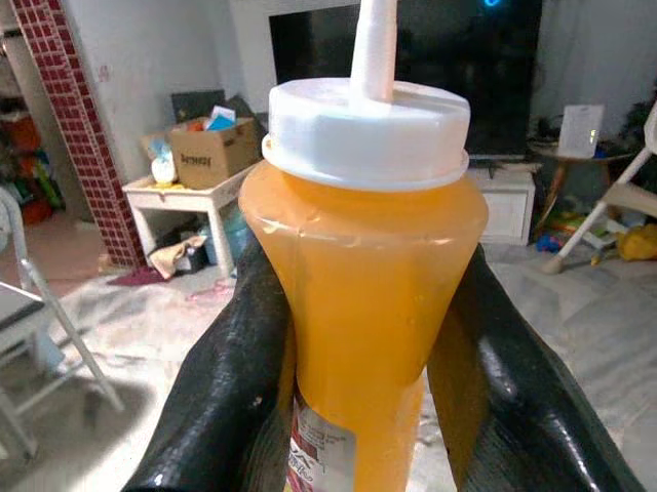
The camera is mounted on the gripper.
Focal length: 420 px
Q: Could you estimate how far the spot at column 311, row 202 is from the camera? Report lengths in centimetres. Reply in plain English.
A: The camera is 6.1 centimetres from the spot at column 311, row 202.
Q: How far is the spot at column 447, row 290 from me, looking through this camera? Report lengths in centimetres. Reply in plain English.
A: That's 6.6 centimetres.
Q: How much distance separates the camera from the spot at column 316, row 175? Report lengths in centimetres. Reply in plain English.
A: 5.9 centimetres.
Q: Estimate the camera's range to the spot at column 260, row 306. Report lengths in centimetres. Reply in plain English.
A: It's roughly 6.3 centimetres from the lens.
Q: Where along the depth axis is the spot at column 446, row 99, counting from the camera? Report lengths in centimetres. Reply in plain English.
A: Estimated at 6.6 centimetres.
